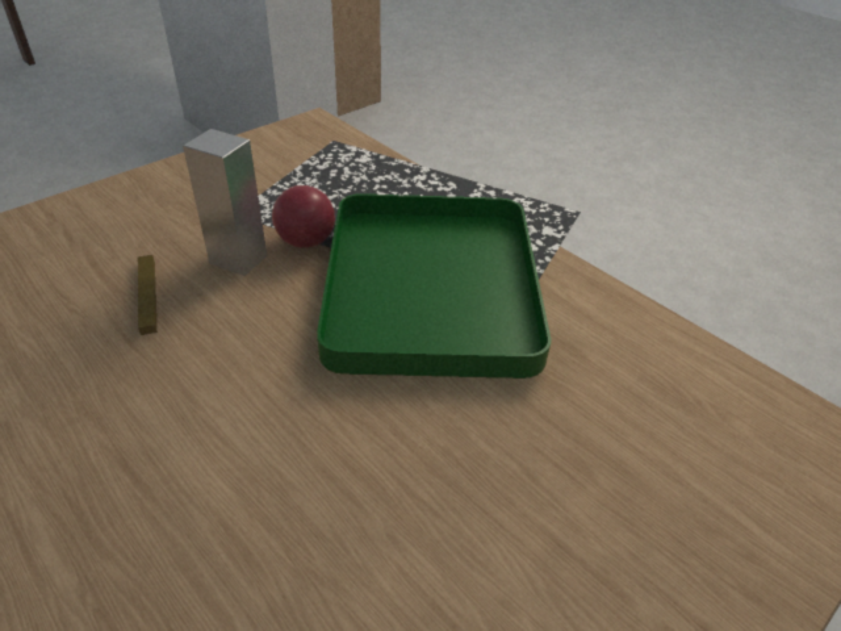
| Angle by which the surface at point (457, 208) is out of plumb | 0 degrees |
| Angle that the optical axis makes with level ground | 42 degrees |
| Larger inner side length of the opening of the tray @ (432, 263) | 266 mm |
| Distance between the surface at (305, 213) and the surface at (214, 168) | 111 mm |
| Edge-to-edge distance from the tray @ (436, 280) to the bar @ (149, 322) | 164 mm |
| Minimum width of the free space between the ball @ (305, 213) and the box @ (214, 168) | 15 mm |
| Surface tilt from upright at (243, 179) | 0 degrees |
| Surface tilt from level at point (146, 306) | 1 degree |
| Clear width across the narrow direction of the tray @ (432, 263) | 216 mm |
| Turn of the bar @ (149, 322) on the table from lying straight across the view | 72 degrees |
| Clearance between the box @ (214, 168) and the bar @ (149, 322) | 58 mm |
